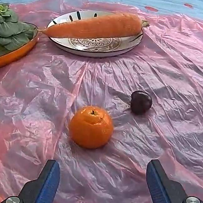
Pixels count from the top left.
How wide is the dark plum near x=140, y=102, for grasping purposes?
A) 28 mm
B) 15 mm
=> A
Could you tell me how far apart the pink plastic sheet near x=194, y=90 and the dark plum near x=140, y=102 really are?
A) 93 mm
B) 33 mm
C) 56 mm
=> A
